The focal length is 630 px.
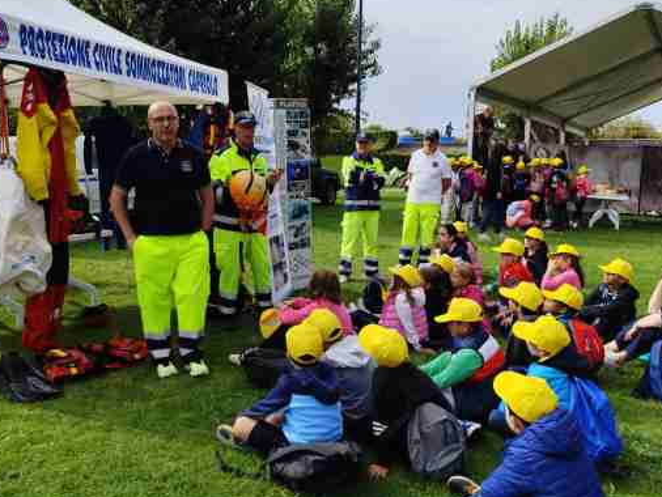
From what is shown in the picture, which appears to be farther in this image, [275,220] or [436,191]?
[436,191]

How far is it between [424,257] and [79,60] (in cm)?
550

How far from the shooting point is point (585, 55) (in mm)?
15528

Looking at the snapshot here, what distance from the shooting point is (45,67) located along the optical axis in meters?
4.99

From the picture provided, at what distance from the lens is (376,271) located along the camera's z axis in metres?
8.98

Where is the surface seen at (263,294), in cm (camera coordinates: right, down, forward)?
(-74, 51, 699)

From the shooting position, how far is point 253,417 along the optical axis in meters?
3.73

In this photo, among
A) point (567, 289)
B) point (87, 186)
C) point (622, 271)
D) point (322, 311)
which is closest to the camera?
point (322, 311)

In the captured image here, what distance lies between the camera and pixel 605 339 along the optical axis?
240 inches

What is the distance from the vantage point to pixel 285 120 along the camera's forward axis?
797 centimetres

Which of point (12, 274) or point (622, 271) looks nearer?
point (12, 274)

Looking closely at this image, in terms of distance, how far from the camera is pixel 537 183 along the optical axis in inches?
643

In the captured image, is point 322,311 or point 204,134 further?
point 204,134

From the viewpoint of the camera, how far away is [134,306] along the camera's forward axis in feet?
24.1

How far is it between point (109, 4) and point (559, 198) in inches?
519

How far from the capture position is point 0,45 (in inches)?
180

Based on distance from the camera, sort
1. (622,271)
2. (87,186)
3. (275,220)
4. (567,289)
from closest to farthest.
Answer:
(567,289)
(622,271)
(275,220)
(87,186)

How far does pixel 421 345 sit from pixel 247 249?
2.18 m

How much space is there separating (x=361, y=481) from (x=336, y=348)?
769 millimetres

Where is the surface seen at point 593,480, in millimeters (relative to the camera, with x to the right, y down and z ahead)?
(1147, 1015, 2764)

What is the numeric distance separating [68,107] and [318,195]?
635 inches

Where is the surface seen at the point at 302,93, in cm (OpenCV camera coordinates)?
(-117, -647, 2648)

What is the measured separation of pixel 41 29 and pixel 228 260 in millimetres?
2752
